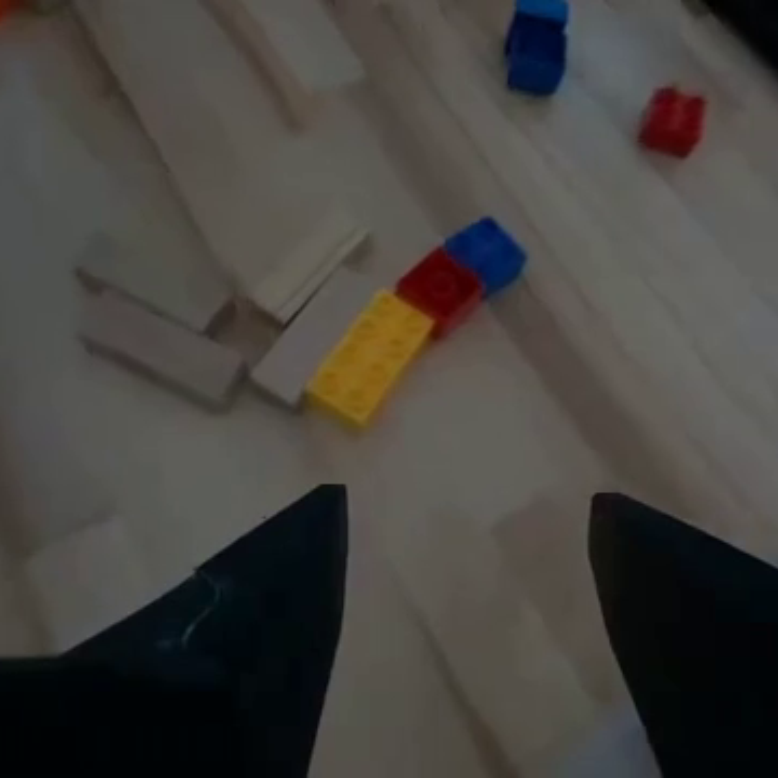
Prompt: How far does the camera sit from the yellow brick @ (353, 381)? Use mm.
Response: 321 mm

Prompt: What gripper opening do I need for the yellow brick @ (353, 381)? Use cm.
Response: 3 cm

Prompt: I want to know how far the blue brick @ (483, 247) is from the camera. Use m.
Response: 0.36 m

